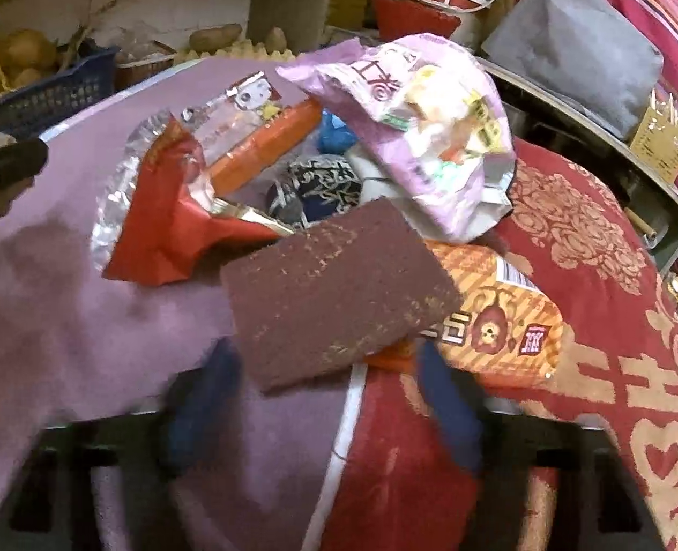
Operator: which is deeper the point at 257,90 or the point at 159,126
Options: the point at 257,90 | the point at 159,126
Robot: the point at 257,90
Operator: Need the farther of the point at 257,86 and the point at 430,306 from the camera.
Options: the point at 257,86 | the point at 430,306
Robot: the point at 257,86
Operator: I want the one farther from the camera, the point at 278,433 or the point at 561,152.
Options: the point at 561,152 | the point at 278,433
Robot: the point at 561,152
